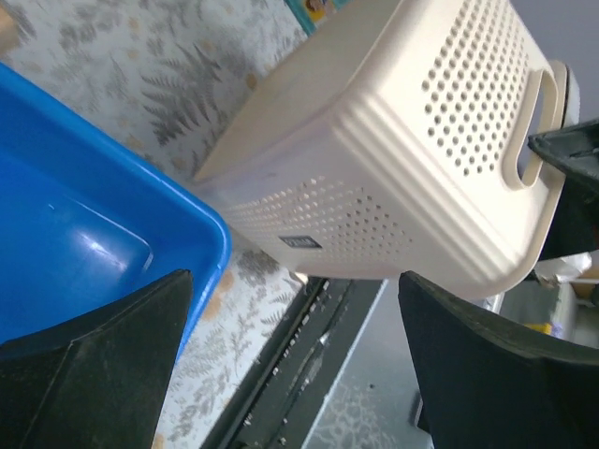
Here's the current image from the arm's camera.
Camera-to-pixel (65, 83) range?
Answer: 40.3 cm
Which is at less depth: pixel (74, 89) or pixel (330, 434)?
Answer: Pixel (74, 89)
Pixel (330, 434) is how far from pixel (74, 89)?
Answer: 62.6 cm
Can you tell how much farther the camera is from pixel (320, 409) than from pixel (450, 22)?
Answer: 35.0 cm
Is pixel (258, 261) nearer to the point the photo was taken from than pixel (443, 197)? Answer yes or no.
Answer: No
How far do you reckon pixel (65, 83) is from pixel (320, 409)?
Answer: 58.3 cm
